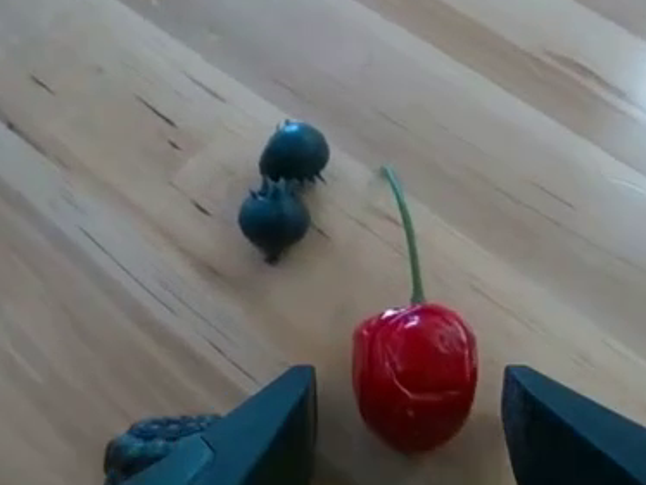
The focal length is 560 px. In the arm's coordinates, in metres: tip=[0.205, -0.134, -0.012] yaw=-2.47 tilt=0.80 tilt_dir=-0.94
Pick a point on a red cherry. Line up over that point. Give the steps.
Red cherry: at (415, 373)
Going straight down, the gripper lands at: (417, 390)
Offset right in the image: about -0.002 m
Offset up in the image: about -0.001 m
Image right, in the arm's axes = (cos(yaw), sin(yaw)) = (cos(-2.47), sin(-2.47)) = (-0.783, -0.622)
Image up, in the arm's axes = (-sin(yaw), cos(yaw)) = (0.622, -0.783)
Move = offset right * image right + offset up * image up = -0.002 * (-0.783, -0.622) + (-0.001) * (0.622, -0.783) = (0.001, 0.002) m
Goal = tip + move = (0.205, -0.134) + (0.001, 0.002) = (0.206, -0.132) m
Length of the move = sqrt(0.001^2 + 0.002^2) = 0.002 m
Lined up to begin with (within 0.02 m)? 0.002 < 0.02, so yes
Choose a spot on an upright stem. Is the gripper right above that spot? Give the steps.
Upright stem: at (410, 235)
Going straight down, the gripper lands at: (417, 390)
Offset right in the image: about 0.000 m
Offset up in the image: about 0.037 m
Image right, in the arm's axes = (cos(yaw), sin(yaw)) = (cos(-2.47), sin(-2.47)) = (-0.783, -0.622)
Image up, in the arm's axes = (-sin(yaw), cos(yaw)) = (0.622, -0.783)
Move = offset right * image right + offset up * image up = 0.000 * (-0.783, -0.622) + 0.037 * (0.622, -0.783) = (0.023, -0.029) m
Goal = tip + move = (0.205, -0.134) + (0.023, -0.029) = (0.228, -0.163) m
Length of the move = sqrt(0.023^2 + (-0.029)^2) = 0.037 m
Lined up (within 0.02 m)? 0.037 >= 0.02, so no
